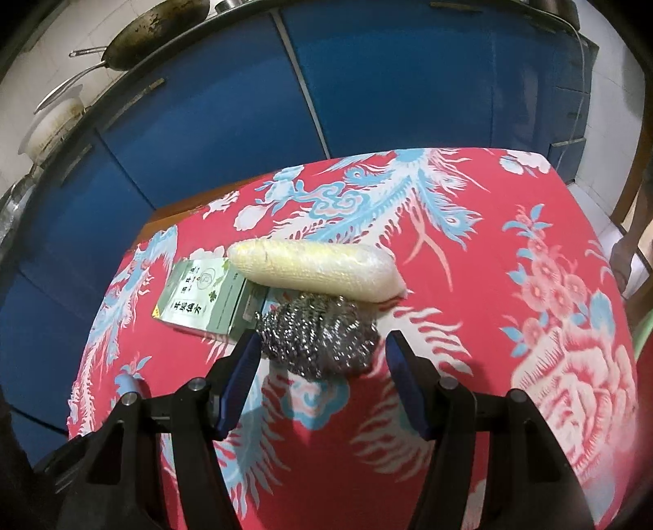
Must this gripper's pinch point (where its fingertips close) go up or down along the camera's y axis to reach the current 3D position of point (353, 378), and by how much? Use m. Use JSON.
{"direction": "down", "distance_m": 0.021}

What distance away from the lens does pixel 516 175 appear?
16.7 centimetres

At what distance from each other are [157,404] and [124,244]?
0.584 m

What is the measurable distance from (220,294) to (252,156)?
0.374 meters

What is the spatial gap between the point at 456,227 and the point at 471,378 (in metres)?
0.102

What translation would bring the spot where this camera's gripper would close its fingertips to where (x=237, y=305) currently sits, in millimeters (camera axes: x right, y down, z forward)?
(-53, -15, 12)

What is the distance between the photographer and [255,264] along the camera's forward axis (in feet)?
0.409

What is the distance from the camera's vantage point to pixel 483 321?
116 millimetres

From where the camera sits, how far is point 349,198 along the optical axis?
206mm

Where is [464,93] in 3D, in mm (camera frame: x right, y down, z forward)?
(322, -408, 402)

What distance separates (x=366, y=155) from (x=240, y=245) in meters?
0.176

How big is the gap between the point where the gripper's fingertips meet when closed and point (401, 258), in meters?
0.071

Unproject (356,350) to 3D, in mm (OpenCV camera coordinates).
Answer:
(15, 37, 111)

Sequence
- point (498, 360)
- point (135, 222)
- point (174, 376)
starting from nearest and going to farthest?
point (498, 360), point (174, 376), point (135, 222)

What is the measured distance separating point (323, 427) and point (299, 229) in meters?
0.148

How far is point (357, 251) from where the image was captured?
0.355 ft

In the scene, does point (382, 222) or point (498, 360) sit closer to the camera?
point (498, 360)

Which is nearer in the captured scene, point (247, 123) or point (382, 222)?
point (382, 222)

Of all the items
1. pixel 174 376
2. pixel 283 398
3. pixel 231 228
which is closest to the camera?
pixel 283 398

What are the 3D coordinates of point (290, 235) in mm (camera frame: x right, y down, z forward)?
(-28, -29, 202)

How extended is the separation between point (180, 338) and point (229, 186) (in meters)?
0.206

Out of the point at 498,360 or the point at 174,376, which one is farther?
the point at 174,376

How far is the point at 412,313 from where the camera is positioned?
13.4 centimetres

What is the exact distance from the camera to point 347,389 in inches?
4.73

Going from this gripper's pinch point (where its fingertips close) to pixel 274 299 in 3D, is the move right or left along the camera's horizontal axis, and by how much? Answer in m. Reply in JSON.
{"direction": "left", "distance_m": 0.035}

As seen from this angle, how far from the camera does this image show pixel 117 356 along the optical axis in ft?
0.618

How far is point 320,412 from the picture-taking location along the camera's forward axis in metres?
0.117
